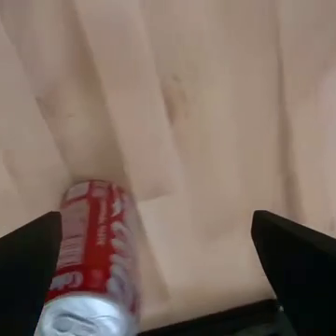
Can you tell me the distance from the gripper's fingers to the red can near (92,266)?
About 7.0 cm straight-line.

